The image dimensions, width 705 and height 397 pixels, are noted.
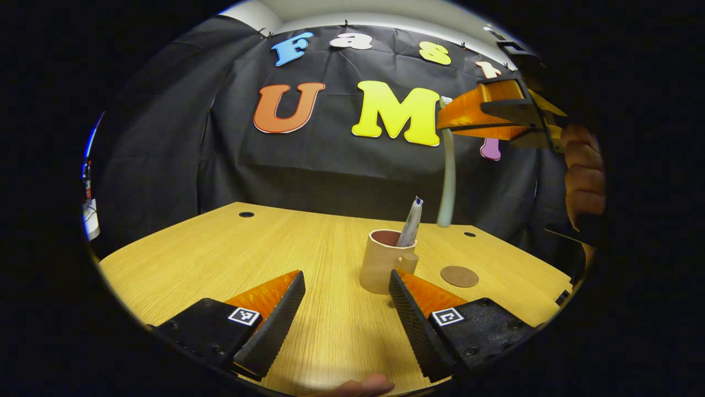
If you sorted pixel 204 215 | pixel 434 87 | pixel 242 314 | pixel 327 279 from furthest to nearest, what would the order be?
pixel 434 87 → pixel 204 215 → pixel 327 279 → pixel 242 314

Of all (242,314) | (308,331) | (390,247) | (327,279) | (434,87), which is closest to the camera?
(242,314)

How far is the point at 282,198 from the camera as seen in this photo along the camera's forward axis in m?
0.61

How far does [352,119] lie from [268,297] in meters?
0.65

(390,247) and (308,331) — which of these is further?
(390,247)

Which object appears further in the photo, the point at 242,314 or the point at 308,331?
the point at 308,331

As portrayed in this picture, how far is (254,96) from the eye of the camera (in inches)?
21.34

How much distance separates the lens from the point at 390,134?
1.912 feet

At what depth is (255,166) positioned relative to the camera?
23.16 inches

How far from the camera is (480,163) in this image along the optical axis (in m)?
0.60

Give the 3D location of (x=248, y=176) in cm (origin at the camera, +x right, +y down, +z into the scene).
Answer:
(-39.8, -11.5, 59.3)

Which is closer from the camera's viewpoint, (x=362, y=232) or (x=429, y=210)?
(x=362, y=232)

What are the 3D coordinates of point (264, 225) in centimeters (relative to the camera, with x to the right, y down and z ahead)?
(-22.6, 6.6, 41.6)

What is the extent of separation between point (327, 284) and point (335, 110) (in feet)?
2.08

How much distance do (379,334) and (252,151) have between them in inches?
28.29

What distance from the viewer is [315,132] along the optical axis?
0.58 meters

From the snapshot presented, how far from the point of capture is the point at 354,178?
1.992ft

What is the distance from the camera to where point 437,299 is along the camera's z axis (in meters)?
0.09

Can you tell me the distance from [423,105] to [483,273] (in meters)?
0.69

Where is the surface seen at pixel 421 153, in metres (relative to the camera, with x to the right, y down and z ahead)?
(0.261, -0.208, 0.594)

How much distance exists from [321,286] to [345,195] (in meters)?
0.42

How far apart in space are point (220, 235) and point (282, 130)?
18.85 inches

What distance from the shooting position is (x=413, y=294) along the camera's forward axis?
99mm
